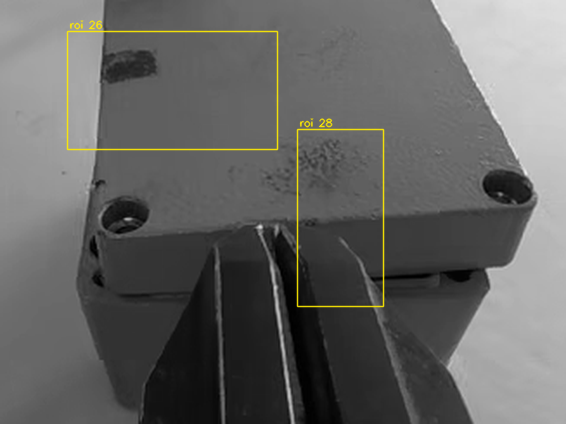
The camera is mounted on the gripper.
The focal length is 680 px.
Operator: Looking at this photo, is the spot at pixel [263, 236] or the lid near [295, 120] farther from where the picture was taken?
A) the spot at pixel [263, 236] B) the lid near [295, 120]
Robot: B) the lid near [295, 120]
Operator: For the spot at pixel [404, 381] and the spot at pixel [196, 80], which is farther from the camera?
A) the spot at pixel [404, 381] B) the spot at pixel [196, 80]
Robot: B) the spot at pixel [196, 80]
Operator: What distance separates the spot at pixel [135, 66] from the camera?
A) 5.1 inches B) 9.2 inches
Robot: A) 5.1 inches
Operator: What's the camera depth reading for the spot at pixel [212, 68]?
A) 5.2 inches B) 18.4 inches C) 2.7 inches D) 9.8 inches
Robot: A) 5.2 inches
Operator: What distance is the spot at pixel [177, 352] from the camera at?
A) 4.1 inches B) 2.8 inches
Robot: B) 2.8 inches
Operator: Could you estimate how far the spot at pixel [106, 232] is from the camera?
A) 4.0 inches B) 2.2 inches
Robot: A) 4.0 inches
